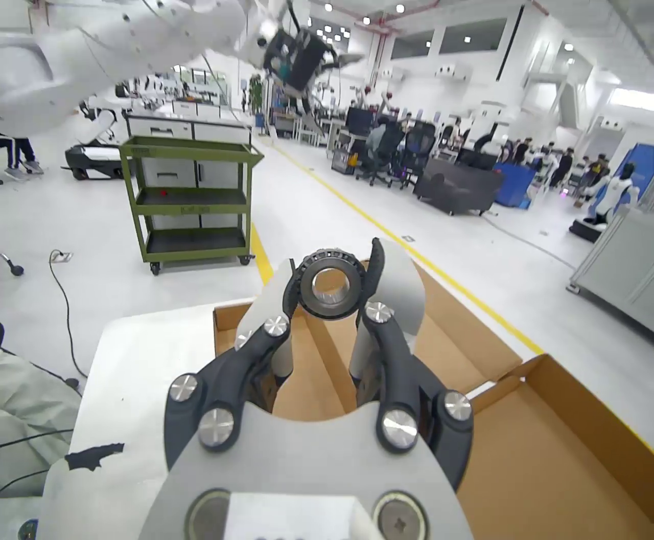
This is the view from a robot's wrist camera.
Question: How far is the spot at pixel (471, 24) away from the spot at pixel (163, 275) (meters)? No need to be exact.
Answer: 7.4 m

Question: how far away is the spot at pixel (471, 24) from the camera in this shot
In meters, please. No need to be exact.
Answer: 4.7 m

Question: Camera distance of the spot at pixel (545, 204) (meters)? No need to be exact.
Answer: 4.8 m

Question: Which one is more distant from the lens: the spot at pixel (504, 238) or the spot at pixel (176, 424)?
Answer: the spot at pixel (504, 238)

Question: Using depth, how far is the spot at pixel (176, 424) from the spot at pixel (545, 204) (meters)? No need to be exact.
Answer: 6.8 m

